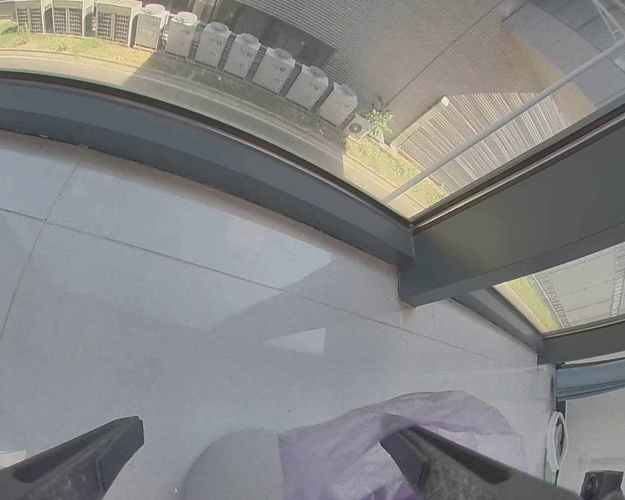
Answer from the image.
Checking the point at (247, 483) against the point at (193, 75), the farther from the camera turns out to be the point at (193, 75).
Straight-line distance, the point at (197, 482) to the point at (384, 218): 54.3 cm.
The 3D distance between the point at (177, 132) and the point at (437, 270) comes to 50.2 cm.
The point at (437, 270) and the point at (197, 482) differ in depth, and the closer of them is the point at (197, 482).
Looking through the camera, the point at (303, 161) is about 45.5 cm away.
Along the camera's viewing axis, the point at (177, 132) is 33.6 cm out.
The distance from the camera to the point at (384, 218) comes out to 52.8 cm.
